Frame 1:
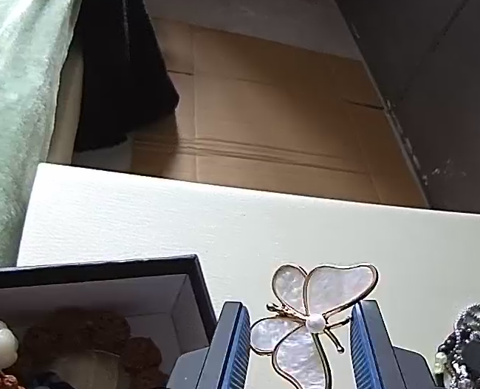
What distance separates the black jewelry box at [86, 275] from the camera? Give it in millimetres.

178

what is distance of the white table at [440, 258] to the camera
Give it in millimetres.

314

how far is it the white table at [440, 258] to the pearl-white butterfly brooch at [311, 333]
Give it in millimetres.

219

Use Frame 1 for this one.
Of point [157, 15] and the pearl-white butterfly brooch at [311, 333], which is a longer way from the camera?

point [157, 15]

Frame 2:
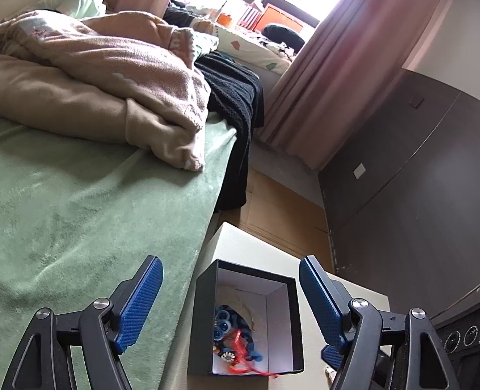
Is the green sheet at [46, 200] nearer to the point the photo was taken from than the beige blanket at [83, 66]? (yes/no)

yes

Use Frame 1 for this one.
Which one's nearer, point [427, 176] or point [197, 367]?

point [197, 367]

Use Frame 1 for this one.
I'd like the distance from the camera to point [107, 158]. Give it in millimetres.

851

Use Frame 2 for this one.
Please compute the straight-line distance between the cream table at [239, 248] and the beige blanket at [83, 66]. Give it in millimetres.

413

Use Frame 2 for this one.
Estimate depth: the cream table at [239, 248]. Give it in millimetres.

315

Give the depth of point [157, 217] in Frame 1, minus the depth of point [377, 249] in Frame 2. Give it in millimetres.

-605

